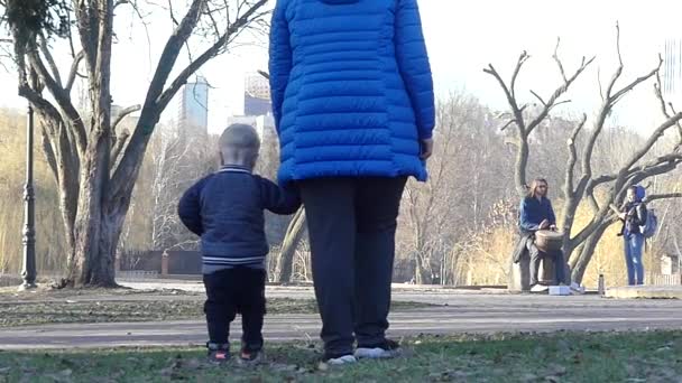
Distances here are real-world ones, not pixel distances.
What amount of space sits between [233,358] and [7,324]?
5847mm

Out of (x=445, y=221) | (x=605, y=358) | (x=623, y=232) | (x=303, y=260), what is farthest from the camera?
(x=445, y=221)

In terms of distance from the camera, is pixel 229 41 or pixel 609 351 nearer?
pixel 609 351

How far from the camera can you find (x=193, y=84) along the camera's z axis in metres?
23.4

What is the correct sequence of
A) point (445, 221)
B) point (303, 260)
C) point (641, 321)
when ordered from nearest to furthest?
point (641, 321) → point (303, 260) → point (445, 221)

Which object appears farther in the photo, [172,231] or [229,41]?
[172,231]

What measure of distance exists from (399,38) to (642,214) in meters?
18.1

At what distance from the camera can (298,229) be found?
1390 inches

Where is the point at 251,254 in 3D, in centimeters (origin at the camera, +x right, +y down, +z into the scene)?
(-50, 35, 680)

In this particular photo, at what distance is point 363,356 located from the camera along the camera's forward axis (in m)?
6.27

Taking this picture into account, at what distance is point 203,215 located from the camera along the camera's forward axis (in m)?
6.87

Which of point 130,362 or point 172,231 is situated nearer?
point 130,362

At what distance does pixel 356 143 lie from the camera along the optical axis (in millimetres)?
6062

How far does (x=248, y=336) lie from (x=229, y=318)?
155mm

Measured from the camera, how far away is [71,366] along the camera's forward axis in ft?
20.9

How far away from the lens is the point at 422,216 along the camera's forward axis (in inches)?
2366

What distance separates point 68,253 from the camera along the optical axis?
70.0ft

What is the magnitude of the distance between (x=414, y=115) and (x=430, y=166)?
54698 millimetres

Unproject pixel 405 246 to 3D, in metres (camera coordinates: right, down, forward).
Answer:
(3.26, 2.80, 61.47)

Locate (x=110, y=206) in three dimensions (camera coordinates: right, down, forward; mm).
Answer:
(-4021, 264, 21234)

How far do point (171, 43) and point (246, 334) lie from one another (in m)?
14.4

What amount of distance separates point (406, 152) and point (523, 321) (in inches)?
187

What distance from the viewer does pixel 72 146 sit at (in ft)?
71.7
